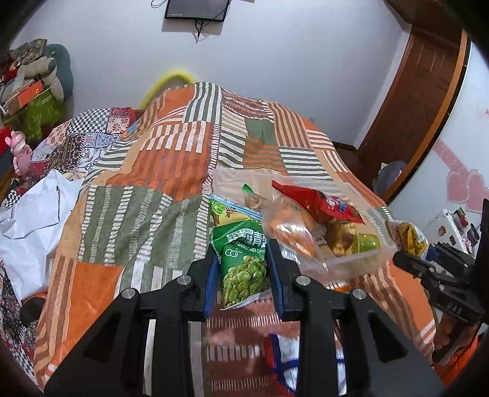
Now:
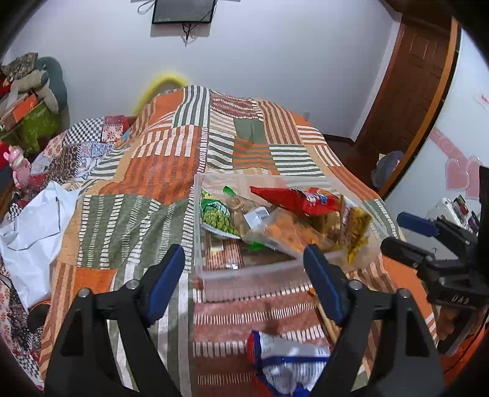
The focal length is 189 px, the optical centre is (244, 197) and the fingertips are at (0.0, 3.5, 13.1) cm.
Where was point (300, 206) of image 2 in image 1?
[321, 208]
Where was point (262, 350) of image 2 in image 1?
[281, 354]
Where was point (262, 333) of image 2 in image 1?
[280, 336]
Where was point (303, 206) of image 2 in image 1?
[323, 208]
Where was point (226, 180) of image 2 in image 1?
[237, 179]
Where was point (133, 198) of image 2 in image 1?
[143, 191]
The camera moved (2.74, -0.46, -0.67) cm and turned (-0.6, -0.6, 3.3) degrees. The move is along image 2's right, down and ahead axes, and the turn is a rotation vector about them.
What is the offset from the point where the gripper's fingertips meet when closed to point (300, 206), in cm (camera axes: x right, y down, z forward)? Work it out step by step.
In image 1: (321, 208)
Lens distortion: too large to triangulate
Depth by eye: about 19.4 cm
Right of the camera: about 5.9 cm
Down from the camera: about 1.0 cm
Offset = (right, down, depth) - fingertips = (5.9, 1.0, 19.4) - (0.0, 3.5, 13.1) = (5.9, -2.5, 6.3) cm
Between the fingers? no
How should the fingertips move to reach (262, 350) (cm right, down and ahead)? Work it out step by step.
In image 1: (281, 354)
Lens distortion: too large to triangulate
Depth by eye: about 13.4 cm
Right of the camera: about 1.6 cm
Down from the camera: about 14.6 cm
Offset = (right, down, depth) - fingertips = (1.6, 14.6, 13.4) - (0.0, 3.5, 13.1) = (1.6, 11.1, 0.3) cm
Between the fingers? no
